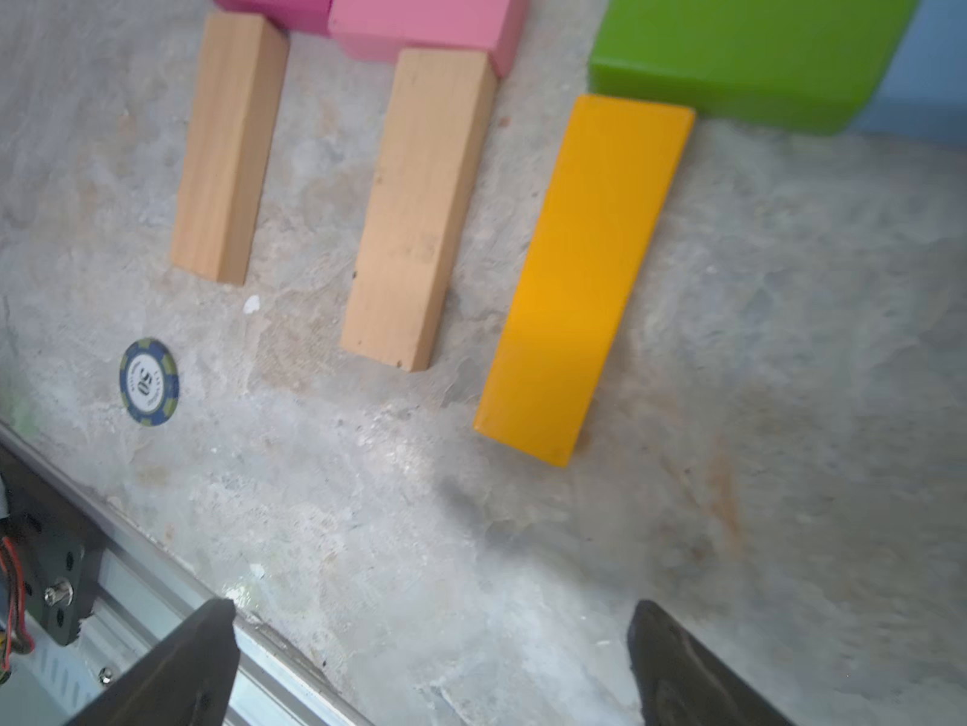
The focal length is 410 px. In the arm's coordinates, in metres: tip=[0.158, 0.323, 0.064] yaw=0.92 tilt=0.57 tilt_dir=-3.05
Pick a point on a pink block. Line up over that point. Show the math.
Pink block: at (374, 26)
Spot straight below the gripper: (488, 533)
Gap right in the picture ~ -0.035 m
Gap up in the picture ~ 0.156 m
Picture right, in the arm's axes = (cos(yaw), sin(yaw)) = (cos(0.92), sin(0.92)) = (0.606, 0.796)
Picture up, in the arm's axes = (-sin(yaw), cos(yaw)) = (-0.796, 0.606)
Move = gap right * picture right + gap up * picture up = -0.035 * (0.606, 0.796) + 0.156 * (-0.796, 0.606) = (-0.145, 0.067) m
Goal = tip + move = (0.158, 0.323) + (-0.145, 0.067) = (0.013, 0.390) m
Length of the move = sqrt((-0.145)**2 + 0.067**2) = 0.160 m
Lined up to begin with (within 0.02 m)? 0.160 >= 0.02, so no
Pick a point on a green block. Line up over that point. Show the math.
Green block: at (785, 64)
Spot straight below the gripper: (488, 533)
Gap right in the picture ~ 0.071 m
Gap up in the picture ~ 0.120 m
Picture right, in the arm's axes = (cos(yaw), sin(yaw)) = (cos(0.92), sin(0.92)) = (0.606, 0.796)
Picture up, in the arm's axes = (-sin(yaw), cos(yaw)) = (-0.796, 0.606)
Move = gap right * picture right + gap up * picture up = 0.071 * (0.606, 0.796) + 0.120 * (-0.796, 0.606) = (-0.052, 0.129) m
Goal = tip + move = (0.158, 0.323) + (-0.052, 0.129) = (0.106, 0.452) m
Length of the move = sqrt((-0.052)**2 + 0.129**2) = 0.139 m
Lined up to begin with (within 0.02 m)? 0.139 >= 0.02, so no
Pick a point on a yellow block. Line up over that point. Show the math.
Yellow block: at (624, 142)
Spot straight below the gripper: (488, 533)
Gap right in the picture ~ 0.038 m
Gap up in the picture ~ 0.110 m
Picture right, in the arm's axes = (cos(yaw), sin(yaw)) = (cos(0.92), sin(0.92)) = (0.606, 0.796)
Picture up, in the arm's axes = (-sin(yaw), cos(yaw)) = (-0.796, 0.606)
Move = gap right * picture right + gap up * picture up = 0.038 * (0.606, 0.796) + 0.110 * (-0.796, 0.606) = (-0.065, 0.097) m
Goal = tip + move = (0.158, 0.323) + (-0.065, 0.097) = (0.093, 0.420) m
Length of the move = sqrt((-0.065)**2 + 0.097**2) = 0.117 m
Lined up to begin with (within 0.02 m)? 0.117 >= 0.02, so no
